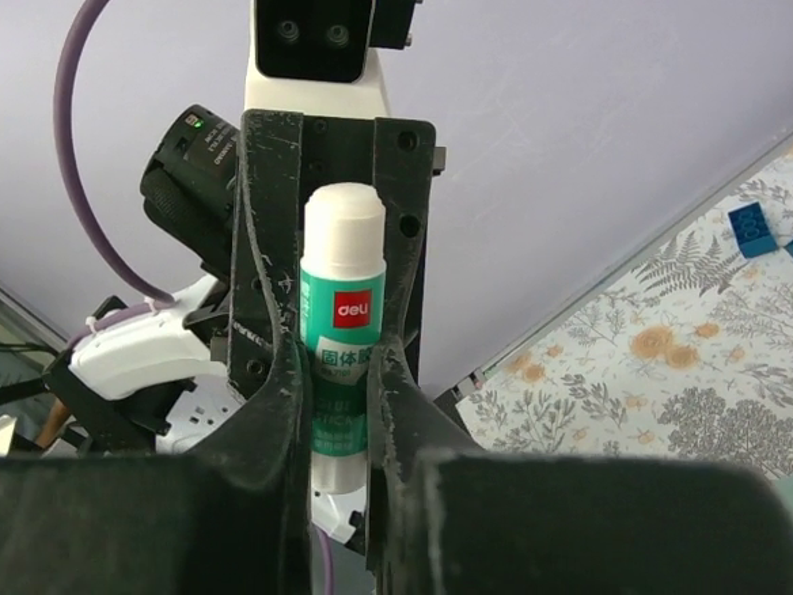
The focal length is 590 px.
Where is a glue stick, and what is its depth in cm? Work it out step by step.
Position in the image: (342, 261)
Edge pixels: (302, 338), (378, 338)
Apparent size = 378 - 302 = 76 px
True size: about 1.7 cm
Distance = focal length * true size / apparent size = 590 * 1.7 / 76 = 13.2 cm
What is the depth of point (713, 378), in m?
0.554
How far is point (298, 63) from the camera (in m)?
0.224
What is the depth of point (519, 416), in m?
0.686
